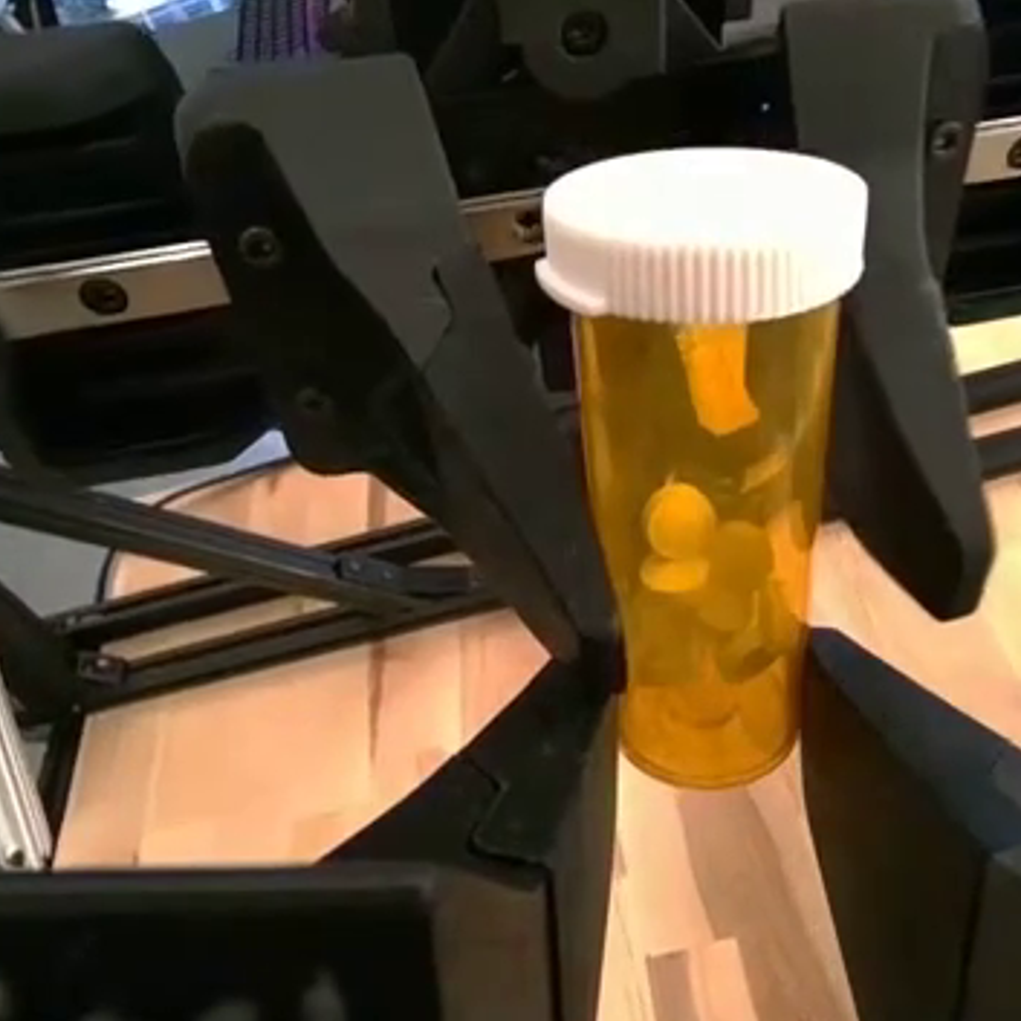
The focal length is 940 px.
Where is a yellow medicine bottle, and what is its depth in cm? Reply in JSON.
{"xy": [704, 235], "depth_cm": 7.7}
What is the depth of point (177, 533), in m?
0.489
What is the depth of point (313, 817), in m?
0.506
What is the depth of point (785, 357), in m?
0.083
